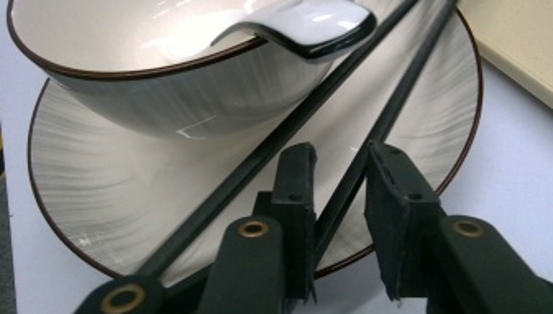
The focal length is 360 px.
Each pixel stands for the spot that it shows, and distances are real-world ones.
Query: How far is pixel (342,166) located from pixel (155,194)? Round it. Tell me briefly.
Result: 0.08 metres or so.
Query: How far into the scene is pixel (342,166), counting from the camera? Round it. Tell me briefly.
Result: Roughly 0.14 metres.
Query: Give the 3D distance separating pixel (191,69) and pixel (361,270). Round it. Tell me briefly.
Result: Around 0.09 metres, point to point.
Query: Tell which is farther away: pixel (156,56) or pixel (361,270). Answer in a sentence.
Result: Pixel (156,56) is further away.
Query: Is pixel (155,194) set back farther from the camera than pixel (191,69)?
Result: yes
Query: distance pixel (0,83) and pixel (156,56)
Round it. Tell me briefly.
Result: About 0.13 metres, straight-line.
Query: From this vantage point, how far off is pixel (271,247)? Round it. Tell me briefly.
Result: Maybe 0.06 metres.
Query: the depth at pixel (0,83)? Round it. Tell me briefly.
Result: Approximately 0.22 metres.
